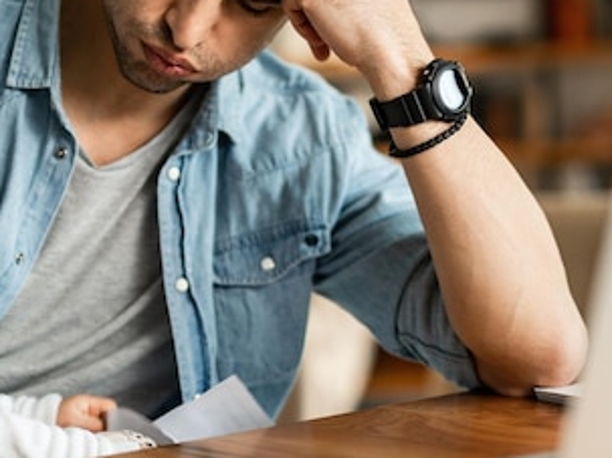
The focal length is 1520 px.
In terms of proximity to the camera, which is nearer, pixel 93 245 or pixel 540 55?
pixel 93 245

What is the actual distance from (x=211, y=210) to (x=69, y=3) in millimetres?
292

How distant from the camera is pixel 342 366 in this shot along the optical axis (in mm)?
3663

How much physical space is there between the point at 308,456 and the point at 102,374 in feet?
1.87

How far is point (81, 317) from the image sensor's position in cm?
158

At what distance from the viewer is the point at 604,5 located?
22.3 feet

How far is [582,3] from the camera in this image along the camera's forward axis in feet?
22.2

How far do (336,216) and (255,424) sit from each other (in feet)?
1.07

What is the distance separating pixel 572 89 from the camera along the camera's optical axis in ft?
23.1

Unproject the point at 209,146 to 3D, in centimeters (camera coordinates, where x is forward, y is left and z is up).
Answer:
(160, 10, 9)

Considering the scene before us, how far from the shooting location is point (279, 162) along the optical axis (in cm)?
164

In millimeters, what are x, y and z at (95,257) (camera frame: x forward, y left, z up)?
(1588, 221, -30)

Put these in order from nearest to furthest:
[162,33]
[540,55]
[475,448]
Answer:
[475,448]
[162,33]
[540,55]

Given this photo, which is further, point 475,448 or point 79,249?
point 79,249

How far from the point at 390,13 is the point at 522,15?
5.55m

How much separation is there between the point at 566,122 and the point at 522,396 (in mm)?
5760

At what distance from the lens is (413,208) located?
5.39 ft

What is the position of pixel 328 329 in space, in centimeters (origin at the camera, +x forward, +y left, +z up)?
(352, -5, -23)

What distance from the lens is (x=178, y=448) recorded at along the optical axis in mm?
1085

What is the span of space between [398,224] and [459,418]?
1.34 ft

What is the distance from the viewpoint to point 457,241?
1424 millimetres

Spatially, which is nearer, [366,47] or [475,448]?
[475,448]

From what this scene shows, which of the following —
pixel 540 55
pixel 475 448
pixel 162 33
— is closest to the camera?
pixel 475 448
